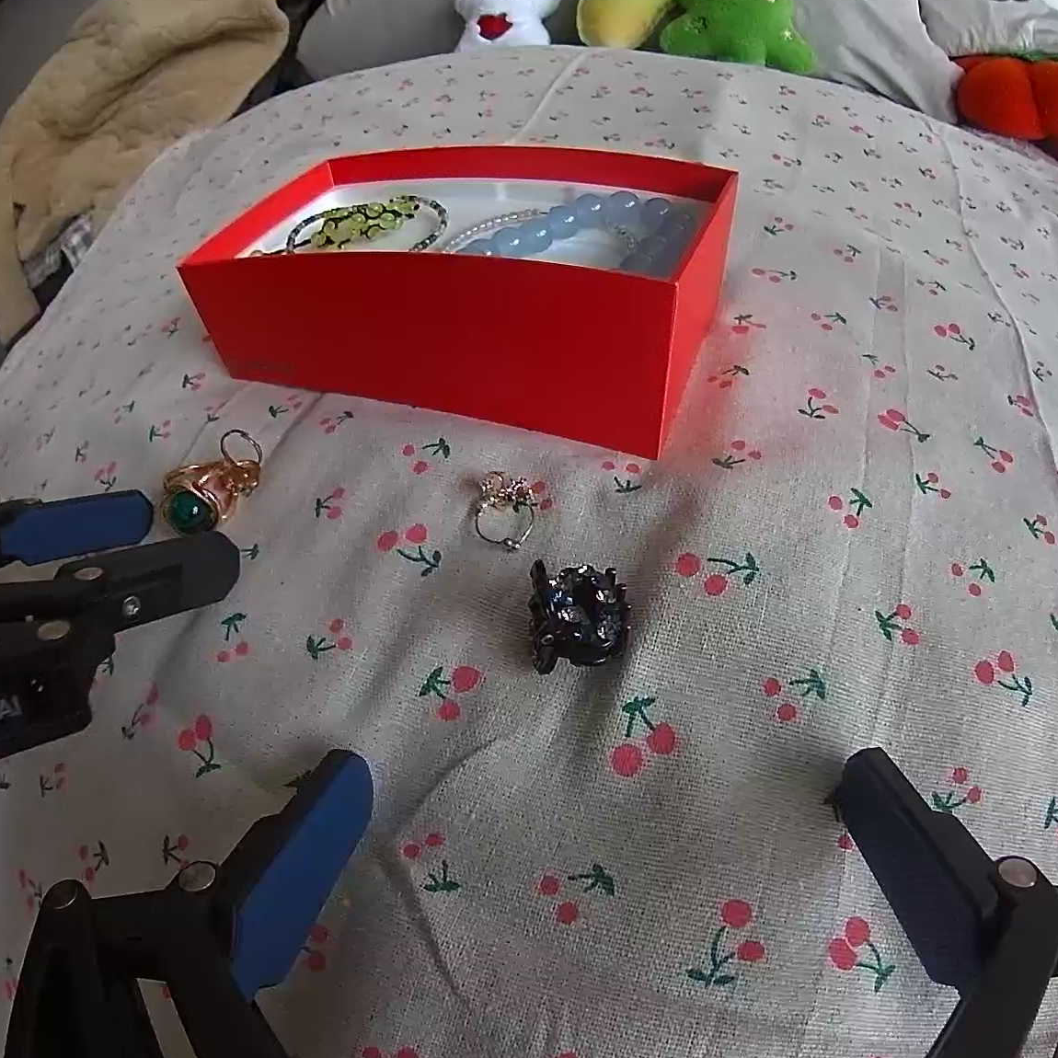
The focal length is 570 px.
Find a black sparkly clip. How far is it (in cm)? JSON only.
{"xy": [579, 608], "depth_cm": 11.6}
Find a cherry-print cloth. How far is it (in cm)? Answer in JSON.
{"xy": [993, 500], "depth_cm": 14.1}
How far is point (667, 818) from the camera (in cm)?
10.2
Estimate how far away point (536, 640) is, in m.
0.118
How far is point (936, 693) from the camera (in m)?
0.114
